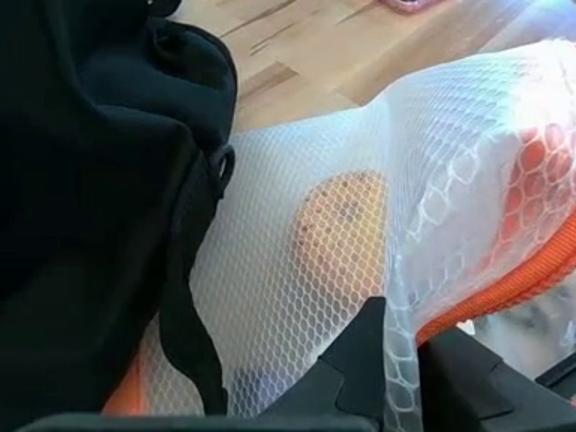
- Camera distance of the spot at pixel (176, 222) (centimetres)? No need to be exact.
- 17 centimetres
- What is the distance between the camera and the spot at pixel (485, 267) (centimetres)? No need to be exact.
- 7 centimetres
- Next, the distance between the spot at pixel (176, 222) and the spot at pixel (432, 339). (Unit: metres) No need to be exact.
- 0.11 metres
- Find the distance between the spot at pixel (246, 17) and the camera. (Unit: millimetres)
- 345 millimetres
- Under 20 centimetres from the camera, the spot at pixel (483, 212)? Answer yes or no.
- yes
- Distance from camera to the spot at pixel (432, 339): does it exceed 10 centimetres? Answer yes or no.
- no
